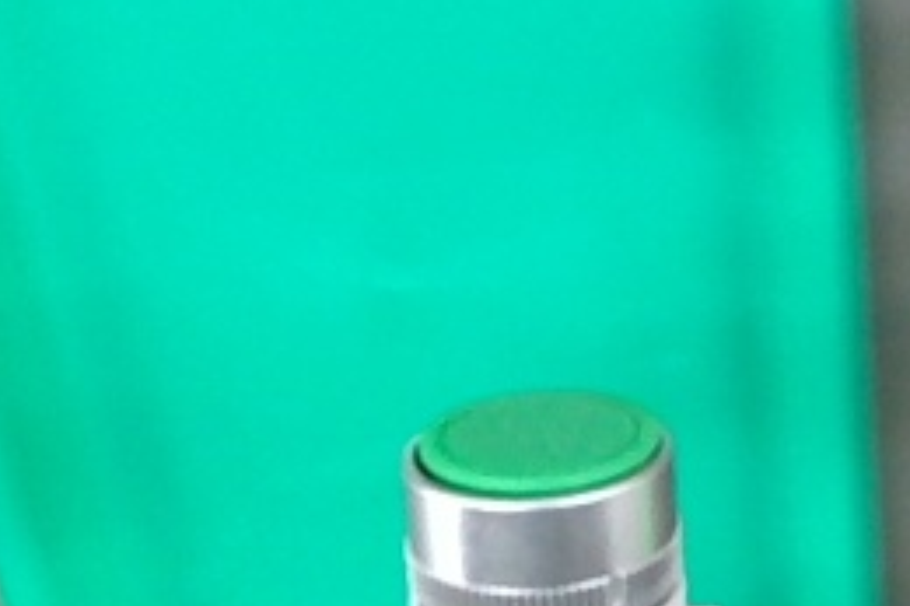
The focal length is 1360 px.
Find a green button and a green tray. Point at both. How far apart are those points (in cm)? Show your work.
Green button: at (516, 443), depth ≈ 13.9 cm
Green tray: at (337, 40), depth ≈ 37.4 cm
Gap across the image ≈ 11.1 cm
Depth gap = 37.4 - 13.9 = 23.5 cm
Distance = √(gap across the image² + depth gap²) = √(11.1² + 23.5²) = 26.0 cm
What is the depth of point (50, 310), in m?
0.41
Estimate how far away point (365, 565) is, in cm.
43.7
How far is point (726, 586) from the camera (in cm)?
43.2
